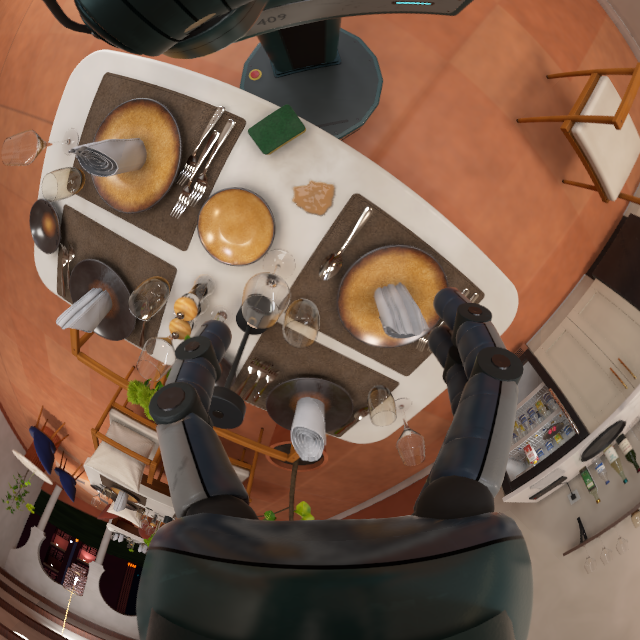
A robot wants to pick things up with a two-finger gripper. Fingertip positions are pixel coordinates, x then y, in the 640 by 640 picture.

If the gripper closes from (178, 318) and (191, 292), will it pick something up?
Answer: Yes

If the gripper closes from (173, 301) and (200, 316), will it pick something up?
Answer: Yes

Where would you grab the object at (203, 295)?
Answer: [[173, 296], [200, 319]]

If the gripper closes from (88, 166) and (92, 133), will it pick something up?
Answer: Yes

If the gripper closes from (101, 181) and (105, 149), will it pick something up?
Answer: No

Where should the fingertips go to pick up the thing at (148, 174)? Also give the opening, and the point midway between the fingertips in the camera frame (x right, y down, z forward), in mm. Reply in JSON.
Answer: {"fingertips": [[81, 181], [92, 138]], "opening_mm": 85, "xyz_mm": [-420, -287, 323]}

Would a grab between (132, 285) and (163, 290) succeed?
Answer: Yes

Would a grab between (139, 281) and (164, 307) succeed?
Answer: Yes

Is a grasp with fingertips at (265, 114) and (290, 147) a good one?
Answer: Yes

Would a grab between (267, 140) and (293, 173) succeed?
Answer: No

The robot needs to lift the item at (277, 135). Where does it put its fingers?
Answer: [[266, 114], [289, 147]]

